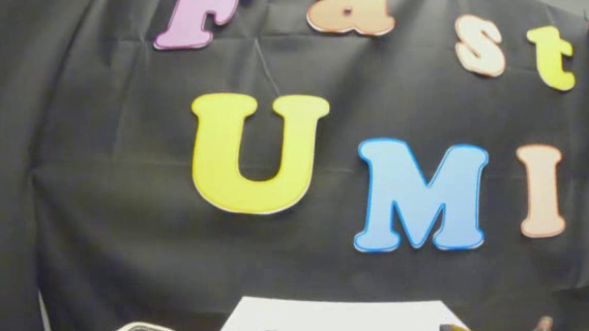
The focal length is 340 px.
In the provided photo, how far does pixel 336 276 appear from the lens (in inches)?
30.32

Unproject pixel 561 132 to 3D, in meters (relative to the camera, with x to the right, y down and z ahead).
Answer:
(0.839, -0.138, 0.800)

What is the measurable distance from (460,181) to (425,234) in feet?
0.613

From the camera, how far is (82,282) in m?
0.735

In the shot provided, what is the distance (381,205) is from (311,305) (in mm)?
334

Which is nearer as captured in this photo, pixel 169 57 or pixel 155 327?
pixel 155 327

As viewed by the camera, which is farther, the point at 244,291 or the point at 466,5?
the point at 466,5

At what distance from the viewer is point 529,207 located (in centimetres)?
75.9

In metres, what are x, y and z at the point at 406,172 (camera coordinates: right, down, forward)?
(0.283, 0.018, 0.806)

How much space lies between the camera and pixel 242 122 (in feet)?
2.751

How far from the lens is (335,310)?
1.895 feet

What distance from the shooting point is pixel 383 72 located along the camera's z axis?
852 mm

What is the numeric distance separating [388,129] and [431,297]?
51.9 cm

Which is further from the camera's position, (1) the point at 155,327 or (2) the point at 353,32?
(2) the point at 353,32

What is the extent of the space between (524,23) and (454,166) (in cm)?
67.5

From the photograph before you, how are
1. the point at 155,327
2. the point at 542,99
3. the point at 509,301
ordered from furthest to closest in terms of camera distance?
the point at 542,99
the point at 509,301
the point at 155,327

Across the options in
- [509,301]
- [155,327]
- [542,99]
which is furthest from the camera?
[542,99]

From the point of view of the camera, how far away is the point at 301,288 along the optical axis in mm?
765

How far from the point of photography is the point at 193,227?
0.782 metres

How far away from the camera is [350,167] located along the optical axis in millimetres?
818

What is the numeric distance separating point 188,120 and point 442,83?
699mm

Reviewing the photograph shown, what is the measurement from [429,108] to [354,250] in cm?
47.6

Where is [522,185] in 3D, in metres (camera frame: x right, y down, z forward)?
(0.643, 0.058, 0.780)
